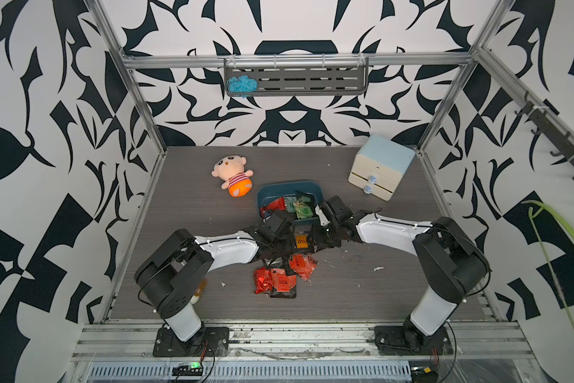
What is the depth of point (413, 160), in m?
1.016
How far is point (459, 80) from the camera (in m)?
0.996
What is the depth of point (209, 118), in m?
1.124
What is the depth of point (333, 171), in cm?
113.5
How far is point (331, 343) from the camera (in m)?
0.759
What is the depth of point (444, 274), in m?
0.468
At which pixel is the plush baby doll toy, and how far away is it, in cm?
(230, 168), 104.7 cm
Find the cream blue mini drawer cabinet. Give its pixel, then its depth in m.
(378, 168), 0.973 m
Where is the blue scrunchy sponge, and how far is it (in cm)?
(243, 85), 92.1 cm
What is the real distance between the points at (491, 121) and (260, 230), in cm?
80.4
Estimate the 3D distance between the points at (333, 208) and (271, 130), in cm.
56.5
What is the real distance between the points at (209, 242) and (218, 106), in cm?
71.8
